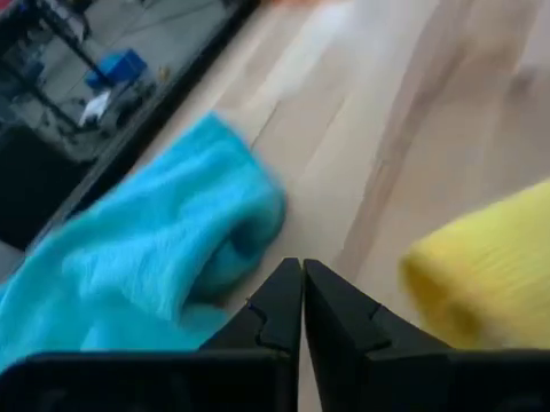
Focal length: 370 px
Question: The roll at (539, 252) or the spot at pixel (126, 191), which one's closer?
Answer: The nearer one is the roll at (539, 252).

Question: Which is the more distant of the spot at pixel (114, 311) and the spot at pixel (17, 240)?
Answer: The spot at pixel (17, 240).

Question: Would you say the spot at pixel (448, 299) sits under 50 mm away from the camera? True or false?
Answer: false

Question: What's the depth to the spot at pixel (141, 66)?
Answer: 3557 mm or so.

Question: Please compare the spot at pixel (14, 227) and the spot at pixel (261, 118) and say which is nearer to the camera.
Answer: The spot at pixel (261, 118) is nearer.

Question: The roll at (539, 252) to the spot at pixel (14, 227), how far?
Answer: ~2552 mm

